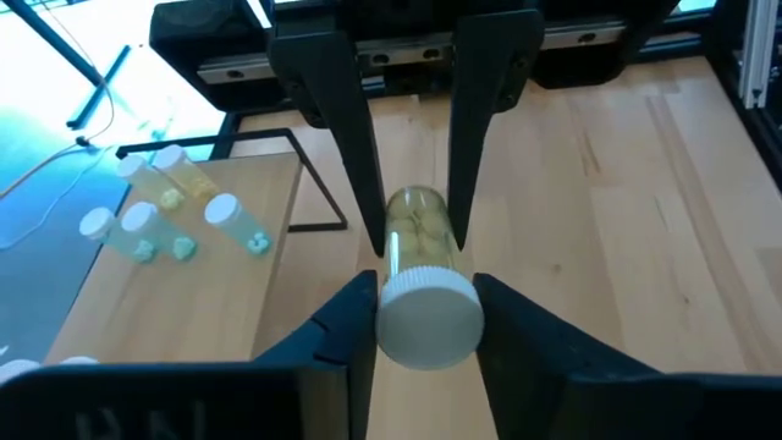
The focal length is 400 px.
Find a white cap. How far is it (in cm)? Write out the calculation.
Pixel: (430, 313)
Opposite edges: (430, 267), (430, 369)
Span in pixels = 369 - 267 = 102 px
Real span ≈ 2.6 cm
Distance = focal length × real span / span in pixels = 400 × 2.6 / 102 = 10.2 cm
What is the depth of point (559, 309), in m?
0.412
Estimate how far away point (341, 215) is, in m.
0.509
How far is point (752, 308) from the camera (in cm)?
37.4
